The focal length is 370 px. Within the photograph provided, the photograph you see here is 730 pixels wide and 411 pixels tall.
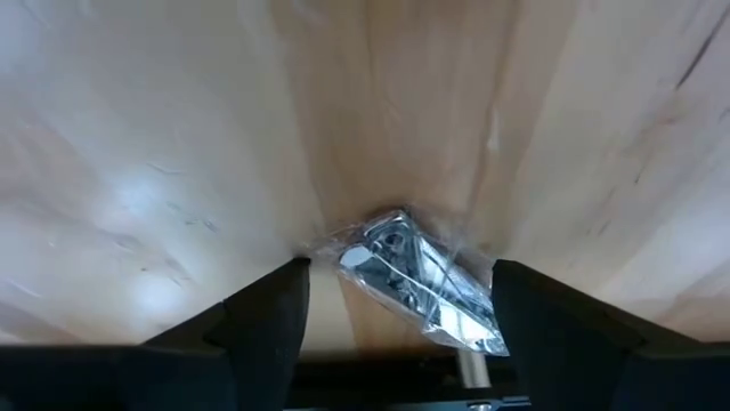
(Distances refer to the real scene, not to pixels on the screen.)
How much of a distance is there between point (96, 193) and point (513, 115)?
3.33 inches

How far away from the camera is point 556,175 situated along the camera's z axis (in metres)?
0.08

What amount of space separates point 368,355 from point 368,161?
0.12 metres

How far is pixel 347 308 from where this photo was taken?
0.12 meters

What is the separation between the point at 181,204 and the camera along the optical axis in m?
0.08

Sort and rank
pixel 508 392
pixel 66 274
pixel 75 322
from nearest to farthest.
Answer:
pixel 66 274 < pixel 75 322 < pixel 508 392

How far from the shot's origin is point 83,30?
2.03 inches

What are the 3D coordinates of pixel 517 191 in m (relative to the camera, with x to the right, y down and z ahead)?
(0.033, -0.003, 0.081)

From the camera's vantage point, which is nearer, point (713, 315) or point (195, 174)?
point (195, 174)

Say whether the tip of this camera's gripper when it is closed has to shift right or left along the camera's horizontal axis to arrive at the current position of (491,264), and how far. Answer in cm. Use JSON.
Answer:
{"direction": "right", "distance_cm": 2.5}

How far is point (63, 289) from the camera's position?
4.23 inches

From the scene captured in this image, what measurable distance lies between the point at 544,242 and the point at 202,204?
8.5 centimetres

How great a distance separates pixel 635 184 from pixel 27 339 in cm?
19.9

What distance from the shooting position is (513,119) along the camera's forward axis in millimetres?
66

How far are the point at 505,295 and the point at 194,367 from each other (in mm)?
75

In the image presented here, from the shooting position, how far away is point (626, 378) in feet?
0.19

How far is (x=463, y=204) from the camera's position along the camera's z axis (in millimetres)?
84

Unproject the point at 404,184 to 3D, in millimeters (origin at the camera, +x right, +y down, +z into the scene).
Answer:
(8, -5, 78)

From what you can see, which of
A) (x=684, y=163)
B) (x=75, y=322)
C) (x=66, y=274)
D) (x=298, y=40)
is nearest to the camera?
(x=298, y=40)

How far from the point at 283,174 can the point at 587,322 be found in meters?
0.06

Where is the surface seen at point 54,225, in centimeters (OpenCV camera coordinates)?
(-7.2, 0.4, 8.5)

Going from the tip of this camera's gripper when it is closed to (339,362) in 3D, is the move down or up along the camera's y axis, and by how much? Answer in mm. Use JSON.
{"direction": "down", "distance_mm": 53}

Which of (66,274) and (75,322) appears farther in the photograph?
(75,322)

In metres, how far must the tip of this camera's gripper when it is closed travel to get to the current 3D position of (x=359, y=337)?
0.05

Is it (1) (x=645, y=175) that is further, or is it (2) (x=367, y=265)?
(2) (x=367, y=265)

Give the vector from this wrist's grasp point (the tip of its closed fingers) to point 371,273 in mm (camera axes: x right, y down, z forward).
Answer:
(-9, 0, -6)

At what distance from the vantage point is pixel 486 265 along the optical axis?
0.10m
